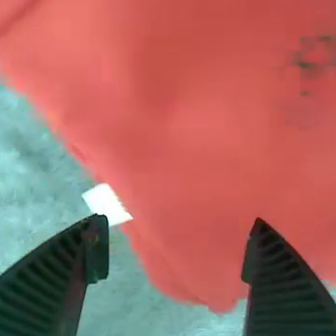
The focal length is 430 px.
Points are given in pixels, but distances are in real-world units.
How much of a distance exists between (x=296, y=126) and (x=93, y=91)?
91 mm

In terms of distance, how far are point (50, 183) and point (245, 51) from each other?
4.24 inches

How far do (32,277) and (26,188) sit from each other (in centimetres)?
11.5

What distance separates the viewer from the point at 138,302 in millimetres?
244

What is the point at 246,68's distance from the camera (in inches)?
7.14

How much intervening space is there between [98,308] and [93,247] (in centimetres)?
14.0

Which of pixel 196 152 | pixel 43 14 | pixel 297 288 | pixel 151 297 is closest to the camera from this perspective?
pixel 297 288

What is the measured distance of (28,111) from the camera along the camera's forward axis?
0.615 feet

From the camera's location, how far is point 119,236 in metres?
0.221

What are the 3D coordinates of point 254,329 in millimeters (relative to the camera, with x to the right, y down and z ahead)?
(17, 33, 89)

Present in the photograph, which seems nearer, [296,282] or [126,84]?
[296,282]

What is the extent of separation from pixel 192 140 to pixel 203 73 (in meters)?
0.031

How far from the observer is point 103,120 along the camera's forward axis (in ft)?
0.616

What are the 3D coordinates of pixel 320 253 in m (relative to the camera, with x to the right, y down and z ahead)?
(0.077, 0.043, 0.225)

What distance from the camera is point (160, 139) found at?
0.194 meters

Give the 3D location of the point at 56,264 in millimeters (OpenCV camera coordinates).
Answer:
(-27, 24, 105)

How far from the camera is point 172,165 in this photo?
20.0 centimetres

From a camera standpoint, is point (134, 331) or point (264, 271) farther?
point (134, 331)

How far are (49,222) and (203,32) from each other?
0.119 metres

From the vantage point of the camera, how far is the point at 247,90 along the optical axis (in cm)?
18.6

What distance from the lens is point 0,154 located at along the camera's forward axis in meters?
0.197

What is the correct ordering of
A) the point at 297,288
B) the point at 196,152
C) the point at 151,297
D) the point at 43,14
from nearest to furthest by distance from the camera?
the point at 297,288 < the point at 43,14 < the point at 196,152 < the point at 151,297

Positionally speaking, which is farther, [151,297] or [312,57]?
[151,297]
